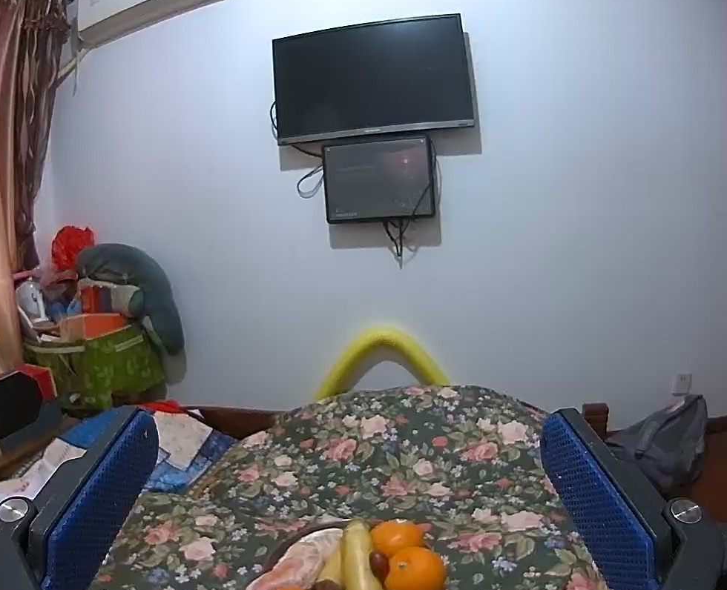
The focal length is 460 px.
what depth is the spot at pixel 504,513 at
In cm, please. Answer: I'd say 56.3 cm.
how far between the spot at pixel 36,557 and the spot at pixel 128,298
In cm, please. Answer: Roughly 189.1 cm in a straight line.
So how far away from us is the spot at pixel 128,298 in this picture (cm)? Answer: Roughly 172.1 cm.
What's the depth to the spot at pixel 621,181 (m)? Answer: Approximately 1.474 m.
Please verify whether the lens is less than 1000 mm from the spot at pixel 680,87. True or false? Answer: False
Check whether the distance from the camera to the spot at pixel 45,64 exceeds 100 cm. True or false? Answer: True
